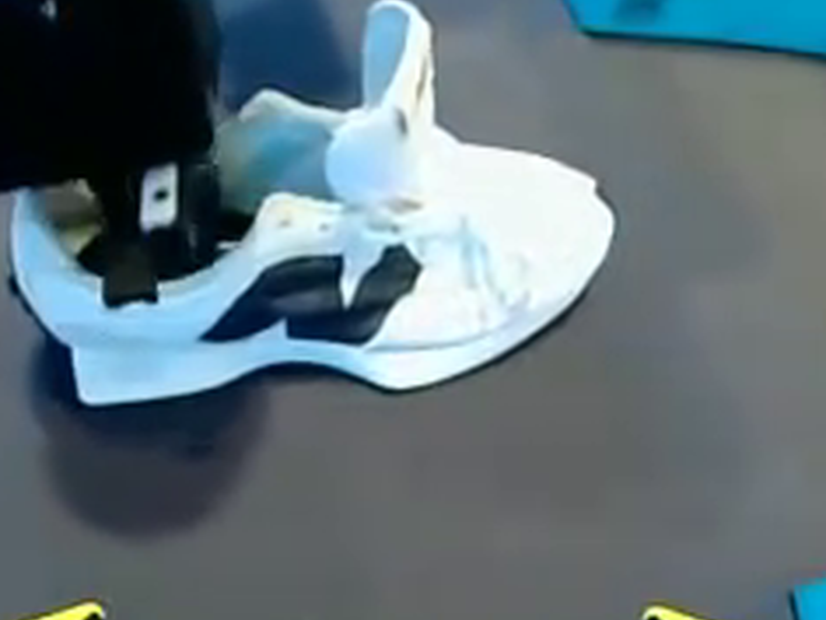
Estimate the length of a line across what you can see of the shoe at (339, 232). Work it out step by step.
True span ~ 23.1 cm
Endpoints: (75, 375), (491, 152)
Span in the image = sqrt((491 - 75)**2 + (375 - 152)**2) = 472 px
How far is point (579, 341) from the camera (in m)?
0.384
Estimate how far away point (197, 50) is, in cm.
18.4
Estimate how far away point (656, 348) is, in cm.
38.5
